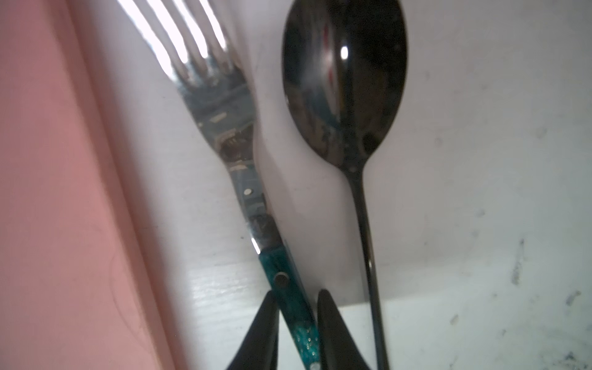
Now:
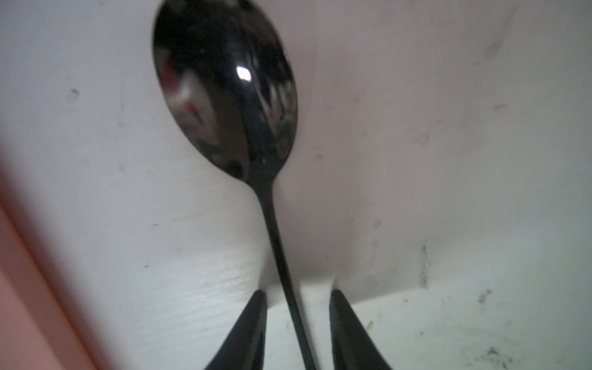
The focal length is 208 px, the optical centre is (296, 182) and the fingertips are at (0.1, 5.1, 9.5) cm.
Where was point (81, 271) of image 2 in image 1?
[174, 237]
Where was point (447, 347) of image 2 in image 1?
[525, 349]
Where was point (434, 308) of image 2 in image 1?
[521, 306]
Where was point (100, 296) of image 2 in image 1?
[187, 265]
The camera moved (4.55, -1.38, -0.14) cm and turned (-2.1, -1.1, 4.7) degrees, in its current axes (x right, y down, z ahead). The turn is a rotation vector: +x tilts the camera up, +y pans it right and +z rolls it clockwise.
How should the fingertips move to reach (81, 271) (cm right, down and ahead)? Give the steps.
In image 1: (174, 237)
Lens distortion: small
Without the rotation = (174, 237) rotated by (2.1, 1.1, -4.7) degrees = (185, 238)
Parallax in x = 185 - 81 = 104 px
Pixels from centre = 185 - 296 = -111 px
Depth = (focal length * move right - pixels from centre * move ahead) / parallax = (208 * 4.55 - (-111) * (-0.14)) / 104 = (946.4 - 15.54) / 104 = 930.86 / 104 = 9.0 cm
Right of the camera ≈ -9.4 cm
Down from the camera ≈ 3.6 cm
From the fingertips = (right, down, depth) - fingertips = (-9.4, 3.6, 9.0) - (0.1, 5.1, 9.5) = (-9.5, -1.5, -0.5) cm
If I closed now, would that point be between the fingertips? no
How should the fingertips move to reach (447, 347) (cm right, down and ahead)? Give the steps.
In image 1: (525, 349)
Lens distortion: small
Without the rotation = (525, 349) rotated by (2.1, 1.1, -4.7) degrees = (540, 321)
Parallax in x = 540 - 447 = 93 px
Pixels from centre = 540 - 296 = 244 px
Depth = (focal length * move right - pixels from centre * move ahead) / parallax = (208 * 4.55 - 244 * (-0.14)) / 93 = (946.4 - (-34.16)) / 93 = 980.56 / 93 = 10.5 cm
Right of the camera ≈ 7.6 cm
Down from the camera ≈ 7.8 cm
From the fingertips = (right, down, depth) - fingertips = (7.6, 7.8, 10.5) - (0.1, 5.1, 9.5) = (7.5, 2.7, 1.0) cm
If I closed now, would that point be between the fingertips? no
